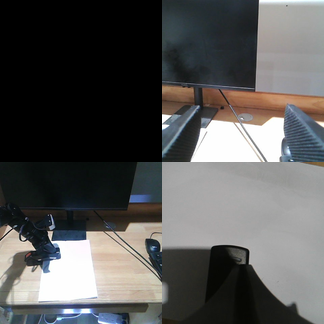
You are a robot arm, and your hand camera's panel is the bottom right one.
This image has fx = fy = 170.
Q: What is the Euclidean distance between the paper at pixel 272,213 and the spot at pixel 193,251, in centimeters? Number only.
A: 11
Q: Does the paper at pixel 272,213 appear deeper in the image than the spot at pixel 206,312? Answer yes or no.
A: yes
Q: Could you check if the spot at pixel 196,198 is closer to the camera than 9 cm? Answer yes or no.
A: no
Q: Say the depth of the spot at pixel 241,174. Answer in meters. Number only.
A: 0.22
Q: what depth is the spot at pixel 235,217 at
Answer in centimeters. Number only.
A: 20
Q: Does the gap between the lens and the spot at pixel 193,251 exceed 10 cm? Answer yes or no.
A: yes
